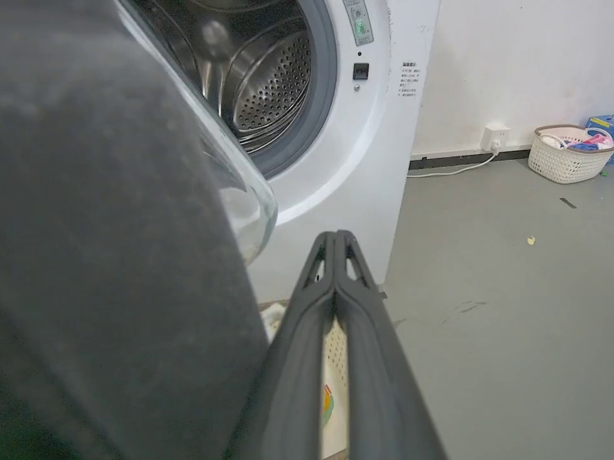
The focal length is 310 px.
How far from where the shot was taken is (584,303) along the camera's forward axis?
0.657m

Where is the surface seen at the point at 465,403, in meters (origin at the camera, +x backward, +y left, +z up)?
(-0.519, -0.275, -0.305)

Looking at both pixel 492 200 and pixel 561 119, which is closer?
pixel 492 200

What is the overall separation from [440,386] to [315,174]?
441 mm

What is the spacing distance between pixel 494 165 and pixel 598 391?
36.04 inches

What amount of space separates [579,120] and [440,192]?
77.3cm

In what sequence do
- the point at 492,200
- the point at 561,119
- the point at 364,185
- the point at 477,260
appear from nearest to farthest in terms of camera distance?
1. the point at 364,185
2. the point at 477,260
3. the point at 492,200
4. the point at 561,119

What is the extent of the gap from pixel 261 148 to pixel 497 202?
866 millimetres

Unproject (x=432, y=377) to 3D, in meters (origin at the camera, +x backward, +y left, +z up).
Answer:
(-0.559, -0.230, -0.274)

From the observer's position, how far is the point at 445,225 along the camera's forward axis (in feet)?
2.959

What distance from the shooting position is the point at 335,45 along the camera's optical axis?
395mm

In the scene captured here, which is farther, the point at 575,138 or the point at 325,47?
the point at 575,138

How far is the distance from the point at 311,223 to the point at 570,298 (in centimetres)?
66.1

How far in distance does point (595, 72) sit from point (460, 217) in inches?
33.78

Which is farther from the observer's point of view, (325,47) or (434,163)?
(434,163)

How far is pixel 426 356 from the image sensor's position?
23.25 inches

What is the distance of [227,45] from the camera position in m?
0.669

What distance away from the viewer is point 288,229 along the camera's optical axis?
541mm

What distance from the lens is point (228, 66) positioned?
27.28 inches

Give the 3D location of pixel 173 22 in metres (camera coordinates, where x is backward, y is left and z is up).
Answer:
(-0.627, 0.266, 0.414)

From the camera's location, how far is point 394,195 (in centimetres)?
54.1

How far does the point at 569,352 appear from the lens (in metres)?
0.572

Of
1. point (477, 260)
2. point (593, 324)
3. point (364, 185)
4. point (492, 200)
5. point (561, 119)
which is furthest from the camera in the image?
point (561, 119)
